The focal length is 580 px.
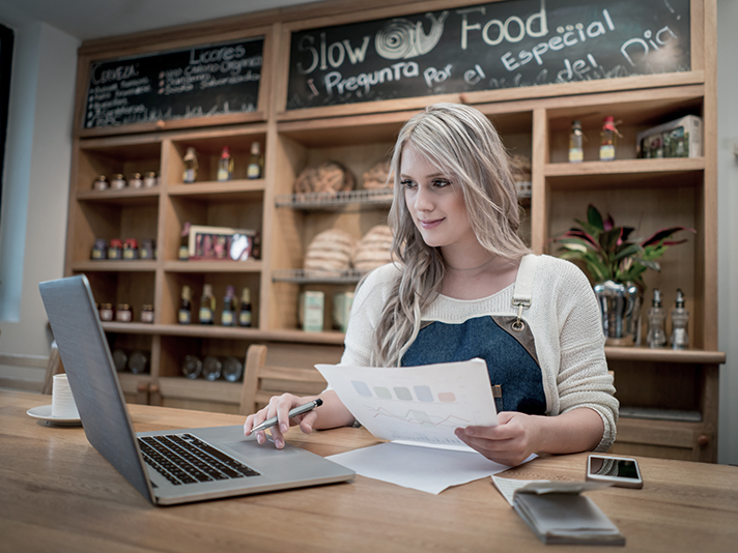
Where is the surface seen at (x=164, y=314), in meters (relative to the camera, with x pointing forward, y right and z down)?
(2.89, -1.03, 0.19)

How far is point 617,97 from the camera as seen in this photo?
2194 mm

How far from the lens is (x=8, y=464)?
80cm

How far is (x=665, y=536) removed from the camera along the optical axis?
57 centimetres

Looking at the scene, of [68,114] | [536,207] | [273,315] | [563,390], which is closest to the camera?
[563,390]

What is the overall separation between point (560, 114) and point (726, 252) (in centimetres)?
87

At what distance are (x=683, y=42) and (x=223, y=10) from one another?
204cm

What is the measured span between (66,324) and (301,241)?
2.19m

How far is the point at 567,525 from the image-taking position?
567 millimetres

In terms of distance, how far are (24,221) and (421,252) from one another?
249 centimetres

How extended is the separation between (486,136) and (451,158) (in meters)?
0.11

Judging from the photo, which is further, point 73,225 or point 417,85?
point 73,225

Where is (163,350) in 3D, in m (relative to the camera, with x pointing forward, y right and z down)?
(2.90, -1.04, 0.37)

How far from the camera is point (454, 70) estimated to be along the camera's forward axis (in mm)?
2452

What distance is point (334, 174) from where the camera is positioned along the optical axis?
8.82 feet

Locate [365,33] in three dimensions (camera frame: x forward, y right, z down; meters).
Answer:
(2.62, -0.02, -1.11)

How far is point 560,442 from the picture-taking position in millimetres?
921

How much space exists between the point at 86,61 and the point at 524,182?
98.6 inches

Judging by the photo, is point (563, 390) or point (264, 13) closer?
point (563, 390)

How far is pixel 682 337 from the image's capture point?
214cm

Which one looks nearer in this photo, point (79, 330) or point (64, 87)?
point (79, 330)

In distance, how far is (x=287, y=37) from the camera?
9.02 ft

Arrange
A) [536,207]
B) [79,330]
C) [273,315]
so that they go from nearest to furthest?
1. [79,330]
2. [536,207]
3. [273,315]
